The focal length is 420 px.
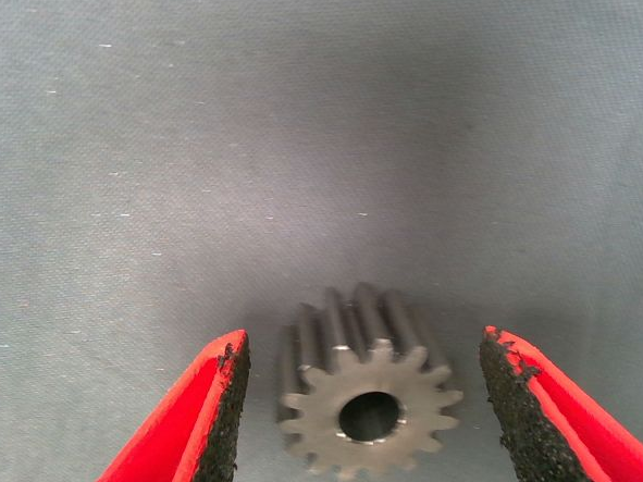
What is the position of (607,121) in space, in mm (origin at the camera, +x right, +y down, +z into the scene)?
(72, -30, 101)

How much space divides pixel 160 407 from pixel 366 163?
0.218 ft

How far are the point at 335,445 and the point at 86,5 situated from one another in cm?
10.8

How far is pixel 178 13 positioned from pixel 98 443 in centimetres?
11.8

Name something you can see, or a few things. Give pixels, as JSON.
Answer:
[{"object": "gear", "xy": [367, 398]}]

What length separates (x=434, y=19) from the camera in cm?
8.9

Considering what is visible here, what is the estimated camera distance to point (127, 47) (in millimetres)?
86

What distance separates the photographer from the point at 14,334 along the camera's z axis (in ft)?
0.355

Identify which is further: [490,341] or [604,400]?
[604,400]

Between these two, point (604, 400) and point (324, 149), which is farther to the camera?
point (604, 400)

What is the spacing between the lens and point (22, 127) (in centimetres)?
9.0

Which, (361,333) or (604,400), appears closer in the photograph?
(361,333)

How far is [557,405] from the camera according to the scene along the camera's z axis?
6.9 cm

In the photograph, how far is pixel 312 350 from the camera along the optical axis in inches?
3.81

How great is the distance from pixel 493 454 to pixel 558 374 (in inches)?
3.53

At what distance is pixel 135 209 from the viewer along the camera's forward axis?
99 mm

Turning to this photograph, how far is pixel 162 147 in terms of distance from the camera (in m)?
0.094

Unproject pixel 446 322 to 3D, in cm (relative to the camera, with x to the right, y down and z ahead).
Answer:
(3.6, 2.3, 11.9)
